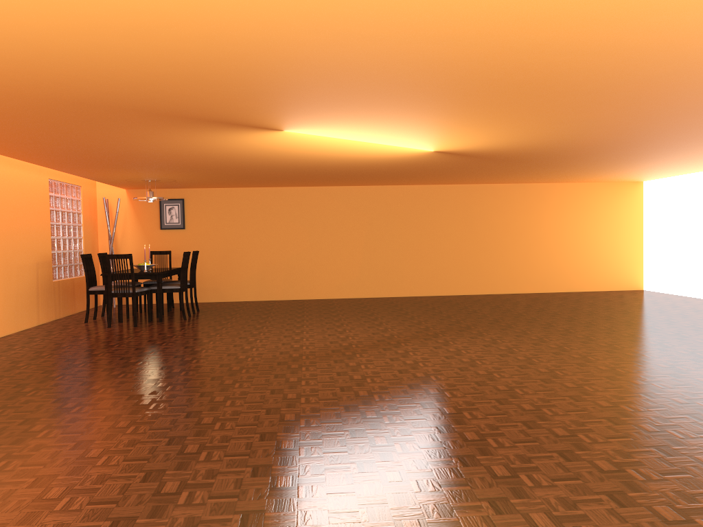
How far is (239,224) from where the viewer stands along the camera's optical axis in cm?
917

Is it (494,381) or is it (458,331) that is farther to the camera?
(458,331)

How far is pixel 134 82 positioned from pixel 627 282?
28.4 feet

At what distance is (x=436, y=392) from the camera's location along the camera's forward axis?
11.7 ft

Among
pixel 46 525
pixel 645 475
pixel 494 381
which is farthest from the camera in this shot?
pixel 494 381

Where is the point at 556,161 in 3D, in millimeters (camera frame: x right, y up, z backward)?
(2255, 1122, -6698)

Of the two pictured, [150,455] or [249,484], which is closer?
[249,484]

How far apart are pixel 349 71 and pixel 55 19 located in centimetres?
129

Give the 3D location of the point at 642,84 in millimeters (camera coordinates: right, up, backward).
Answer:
(1576, 967, -3293)

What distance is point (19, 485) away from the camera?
2325 millimetres

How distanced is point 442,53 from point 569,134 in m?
2.64

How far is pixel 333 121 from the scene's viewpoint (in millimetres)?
4129

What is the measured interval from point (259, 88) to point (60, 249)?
5541 mm

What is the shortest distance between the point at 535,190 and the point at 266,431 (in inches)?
299

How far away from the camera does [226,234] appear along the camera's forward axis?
9.16m

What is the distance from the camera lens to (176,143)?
193 inches

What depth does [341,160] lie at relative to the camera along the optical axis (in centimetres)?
625

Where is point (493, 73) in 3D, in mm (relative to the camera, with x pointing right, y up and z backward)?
(697, 937, -2993)

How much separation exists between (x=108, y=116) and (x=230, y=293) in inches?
219

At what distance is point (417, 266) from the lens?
9.39 metres

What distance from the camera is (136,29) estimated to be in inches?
89.5

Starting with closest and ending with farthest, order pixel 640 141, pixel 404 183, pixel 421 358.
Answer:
pixel 421 358, pixel 640 141, pixel 404 183

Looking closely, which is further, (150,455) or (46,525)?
(150,455)
